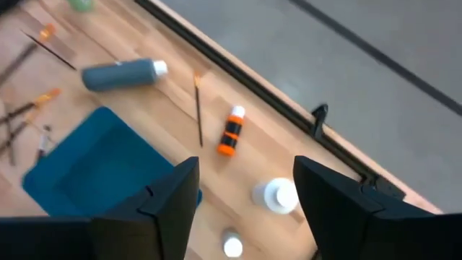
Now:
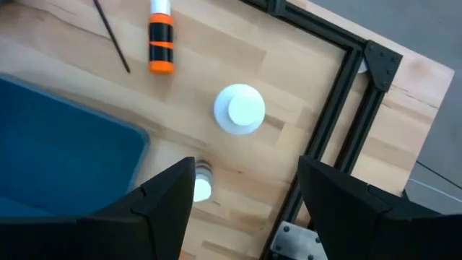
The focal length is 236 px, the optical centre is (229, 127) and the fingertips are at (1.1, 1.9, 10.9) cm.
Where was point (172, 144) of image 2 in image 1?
[214, 208]
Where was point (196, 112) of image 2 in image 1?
[238, 189]
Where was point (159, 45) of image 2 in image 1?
[230, 135]
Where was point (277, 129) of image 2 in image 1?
[297, 222]
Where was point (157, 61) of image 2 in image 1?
[226, 145]
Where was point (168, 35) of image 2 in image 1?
[238, 130]
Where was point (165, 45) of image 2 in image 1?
[234, 136]
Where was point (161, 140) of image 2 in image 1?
[206, 202]
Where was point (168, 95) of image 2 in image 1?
[222, 171]
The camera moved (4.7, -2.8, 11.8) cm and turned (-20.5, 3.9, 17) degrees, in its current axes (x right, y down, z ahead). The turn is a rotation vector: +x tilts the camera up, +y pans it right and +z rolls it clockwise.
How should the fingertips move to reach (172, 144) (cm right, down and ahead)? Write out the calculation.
Same point in image 1: (214, 208)
Lens distortion: small
Corrected for the turn = (214, 208) rotated by (20.5, -3.9, -17) degrees = (210, 125)
Disparity in x = 210 - 172 = 38 px
Pixels from centre = 210 - 229 = -19 px
Depth = (focal length · move right - pixels from centre · move ahead) / disparity = (236 · 4.7 - (-19) · 11.8) / 38 = (1109.2 - (-224.2)) / 38 = 1333.4 / 38 = 35.1 cm
Right of the camera = (x - centre x) · depth / focal length = (172 - 229) · 35.1 / 236 = -8.5 cm
Down from the camera = (y - centre y) · depth / focal length = (144 - 127) · 35.1 / 236 = 2.5 cm
Offset = (right, down, depth) - fingertips = (-8.5, 2.5, 35.1) - (1.1, 1.9, 10.9) = (-9.6, 0.6, 24.2) cm
Is that point where the fingertips would close? no
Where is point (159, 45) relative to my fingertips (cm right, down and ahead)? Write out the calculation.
Same point in image 1: (230, 135)
Lens distortion: small
Corrected for the turn = (230, 135) rotated by (20.5, -3.9, -17) degrees = (203, 51)
Disparity in x = 203 - 159 = 44 px
Pixels from centre = 203 - 229 = -26 px
Depth = (focal length · move right - pixels from centre · move ahead) / disparity = (236 · 4.7 - (-26) · 11.8) / 44 = (1109.2 - (-306.8)) / 44 = 1416 / 44 = 32.2 cm
Right of the camera = (x - centre x) · depth / focal length = (159 - 229) · 32.2 / 236 = -9.6 cm
Down from the camera = (y - centre y) · depth / focal length = (45 - 127) · 32.2 / 236 = -11.2 cm
Offset = (right, down, depth) - fingertips = (-9.6, -11.2, 32.2) - (1.1, 1.9, 10.9) = (-10.7, -13.1, 21.3) cm
Is that point where the fingertips would close? no
